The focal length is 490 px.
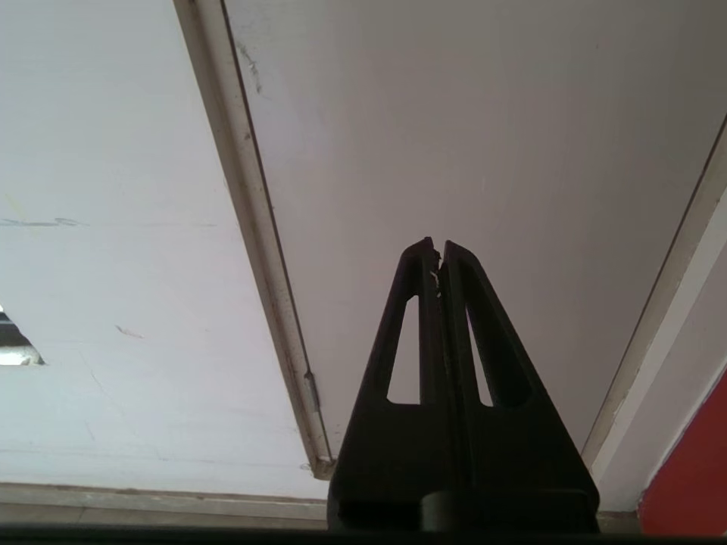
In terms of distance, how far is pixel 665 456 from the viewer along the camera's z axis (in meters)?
0.839

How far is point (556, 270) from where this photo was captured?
640mm

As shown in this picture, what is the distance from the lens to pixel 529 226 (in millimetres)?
600

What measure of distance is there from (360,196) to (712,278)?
0.441 m

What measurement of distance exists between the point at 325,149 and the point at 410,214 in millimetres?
129

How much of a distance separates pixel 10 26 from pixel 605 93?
0.578m

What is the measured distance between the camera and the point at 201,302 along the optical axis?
0.714 meters

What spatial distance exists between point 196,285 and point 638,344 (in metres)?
0.644

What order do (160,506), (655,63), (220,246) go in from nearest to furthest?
(655,63) → (220,246) → (160,506)

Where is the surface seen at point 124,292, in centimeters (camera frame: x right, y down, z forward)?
(-33.3, 2.8, 71.9)

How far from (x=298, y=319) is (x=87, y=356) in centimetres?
36.7

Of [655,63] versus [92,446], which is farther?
[92,446]

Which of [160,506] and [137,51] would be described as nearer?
[137,51]

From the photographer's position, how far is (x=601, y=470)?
90.2cm

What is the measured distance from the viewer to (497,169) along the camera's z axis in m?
0.554

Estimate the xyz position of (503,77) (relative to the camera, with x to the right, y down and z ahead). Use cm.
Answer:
(14.1, -19.5, 48.8)

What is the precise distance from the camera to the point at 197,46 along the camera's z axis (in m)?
0.493

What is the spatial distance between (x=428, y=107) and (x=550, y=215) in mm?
200

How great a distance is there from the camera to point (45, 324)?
78.9cm

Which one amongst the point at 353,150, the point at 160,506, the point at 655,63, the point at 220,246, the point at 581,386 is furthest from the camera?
the point at 160,506

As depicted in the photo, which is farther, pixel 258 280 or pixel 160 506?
pixel 160 506

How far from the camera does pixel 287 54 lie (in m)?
0.501

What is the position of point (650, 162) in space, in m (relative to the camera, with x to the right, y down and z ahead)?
(0.318, -0.122, 0.526)
